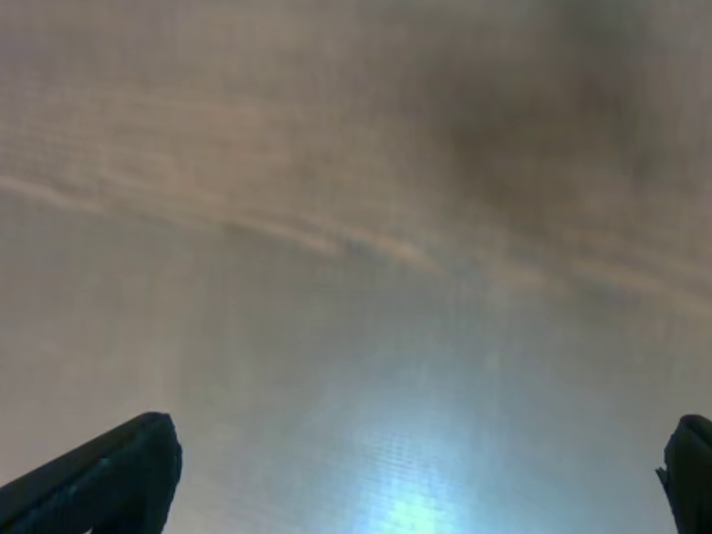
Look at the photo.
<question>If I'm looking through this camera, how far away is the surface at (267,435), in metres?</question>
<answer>roughly 0.312 meters</answer>
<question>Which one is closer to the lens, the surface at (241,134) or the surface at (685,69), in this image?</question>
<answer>the surface at (685,69)</answer>
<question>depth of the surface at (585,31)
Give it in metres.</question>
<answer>roughly 0.287 meters</answer>
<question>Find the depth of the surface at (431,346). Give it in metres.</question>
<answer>roughly 0.292 meters</answer>
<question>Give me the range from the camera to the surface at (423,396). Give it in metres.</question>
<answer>roughly 0.291 meters</answer>
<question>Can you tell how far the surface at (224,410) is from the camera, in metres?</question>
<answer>roughly 0.320 meters</answer>
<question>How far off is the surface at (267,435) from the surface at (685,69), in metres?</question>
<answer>roughly 0.316 meters</answer>
